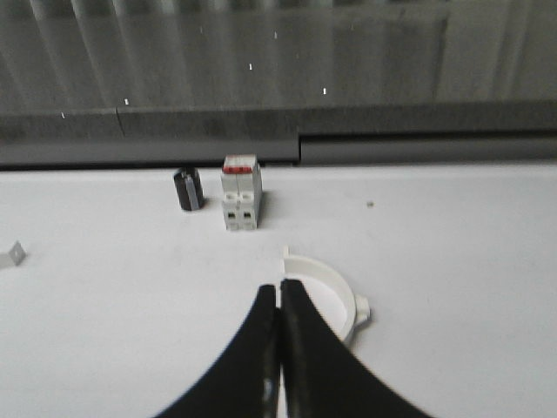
**Which is further into the scene, the point at (521, 232) or the point at (479, 312)?**
The point at (521, 232).

**Which is further into the scene, the point at (82, 120) or the point at (137, 331)?**
The point at (82, 120).

**Which is further into the scene, the point at (25, 15) or the point at (258, 303)?**
The point at (25, 15).

**Please report the distance between the lens and the point at (279, 112).**
52.3 centimetres.

**If you measured straight from the point at (279, 112) to the point at (137, 331) with a ruler, what would you get?**
29.3 centimetres.

